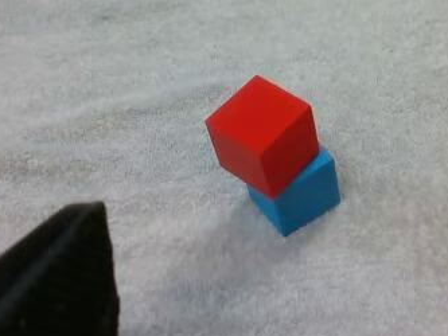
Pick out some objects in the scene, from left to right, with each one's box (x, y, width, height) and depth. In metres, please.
1. red cube: [206, 75, 113, 124]; 0.396 m
2. blue cube: [249, 148, 91, 89]; 0.430 m

